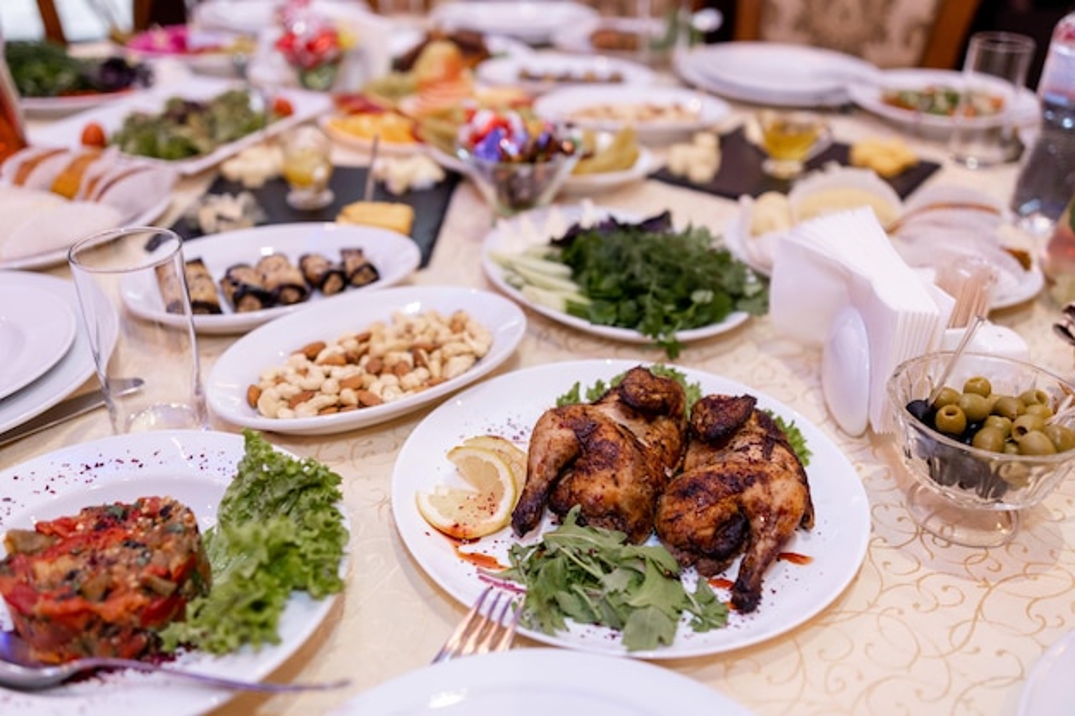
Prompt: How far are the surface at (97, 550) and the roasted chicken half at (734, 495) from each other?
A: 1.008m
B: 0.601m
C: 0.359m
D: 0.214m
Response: C: 0.359m

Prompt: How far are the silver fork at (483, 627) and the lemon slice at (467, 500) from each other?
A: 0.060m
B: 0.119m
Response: B: 0.119m

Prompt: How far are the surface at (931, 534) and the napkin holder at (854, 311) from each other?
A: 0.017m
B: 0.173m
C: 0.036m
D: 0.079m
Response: B: 0.173m

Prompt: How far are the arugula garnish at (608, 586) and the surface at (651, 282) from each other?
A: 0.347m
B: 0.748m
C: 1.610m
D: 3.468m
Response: A: 0.347m

